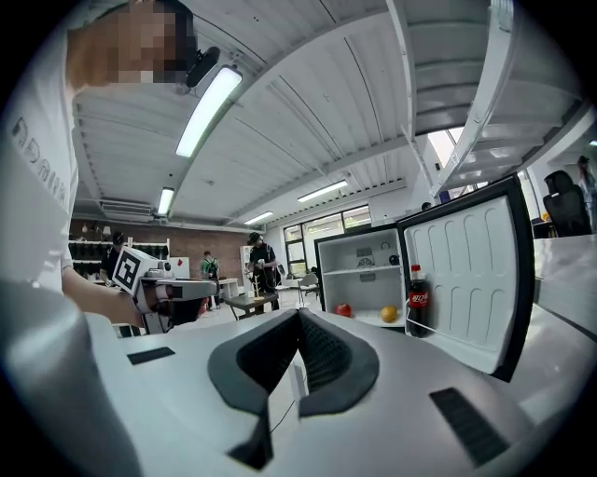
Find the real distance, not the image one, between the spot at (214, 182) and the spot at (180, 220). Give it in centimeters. 215.4
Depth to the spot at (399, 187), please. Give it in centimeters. 330.5
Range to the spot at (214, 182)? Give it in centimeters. 253.3
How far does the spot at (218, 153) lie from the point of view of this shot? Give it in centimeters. 184.5
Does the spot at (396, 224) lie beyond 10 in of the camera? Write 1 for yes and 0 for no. 1
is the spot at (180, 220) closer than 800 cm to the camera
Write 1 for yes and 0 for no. 1
